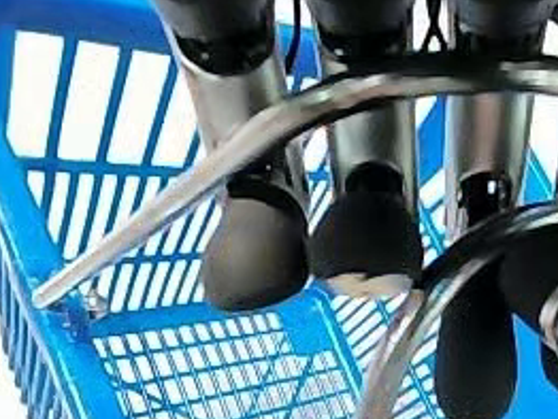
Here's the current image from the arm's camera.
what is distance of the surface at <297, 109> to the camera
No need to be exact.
11 centimetres
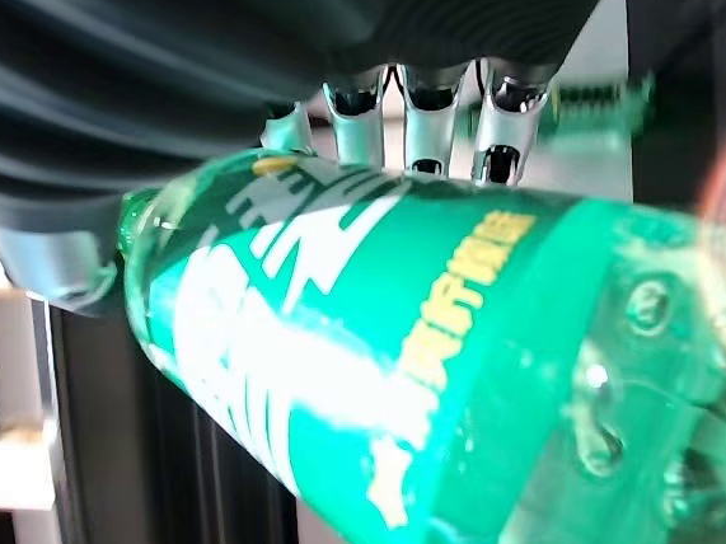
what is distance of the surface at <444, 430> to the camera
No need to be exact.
5 centimetres
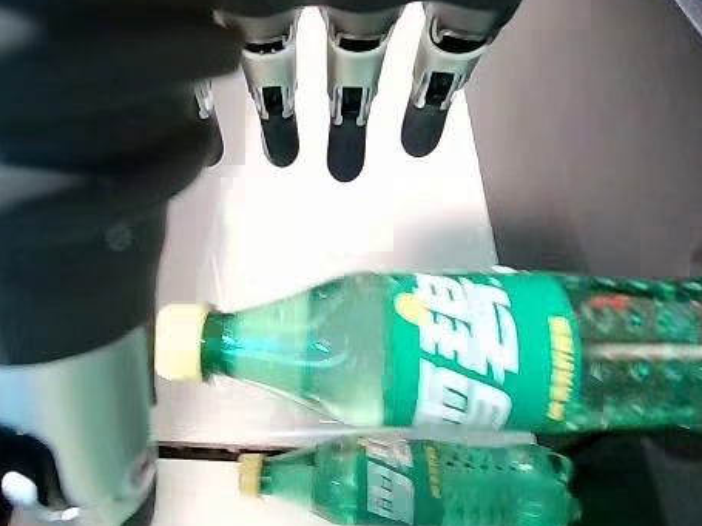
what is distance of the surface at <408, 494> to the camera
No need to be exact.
34 centimetres
